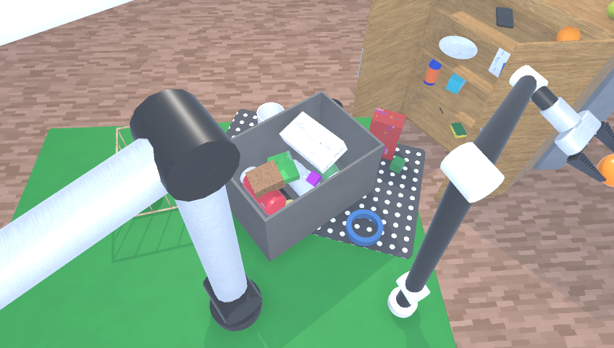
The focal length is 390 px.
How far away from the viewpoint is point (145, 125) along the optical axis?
466 millimetres

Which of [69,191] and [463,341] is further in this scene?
[463,341]

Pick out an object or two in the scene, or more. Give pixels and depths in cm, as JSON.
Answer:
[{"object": "box", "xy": [286, 167], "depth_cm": 112.8}, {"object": "plug", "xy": [313, 177], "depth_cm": 111.2}]

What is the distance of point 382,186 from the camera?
4.006 feet

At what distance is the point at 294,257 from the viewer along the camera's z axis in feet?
3.53

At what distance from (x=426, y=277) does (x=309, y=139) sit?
18.27 inches

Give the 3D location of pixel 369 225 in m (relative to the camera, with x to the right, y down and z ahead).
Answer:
(0.181, 0.150, 1.139)

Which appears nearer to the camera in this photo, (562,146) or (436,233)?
(436,233)

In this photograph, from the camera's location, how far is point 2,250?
422mm

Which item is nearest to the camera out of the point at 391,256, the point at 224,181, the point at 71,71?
the point at 224,181

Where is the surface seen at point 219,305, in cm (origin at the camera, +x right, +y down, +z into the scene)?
(-19.4, 29.2, 87.5)

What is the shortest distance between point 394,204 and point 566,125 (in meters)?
0.48

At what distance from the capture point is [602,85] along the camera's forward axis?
166.9 cm

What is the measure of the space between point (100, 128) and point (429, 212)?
1488 mm

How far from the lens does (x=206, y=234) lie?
61.2 centimetres

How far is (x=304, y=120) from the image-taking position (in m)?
1.10

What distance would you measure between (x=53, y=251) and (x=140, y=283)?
2.100ft

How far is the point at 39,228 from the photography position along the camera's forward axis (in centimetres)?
42.9
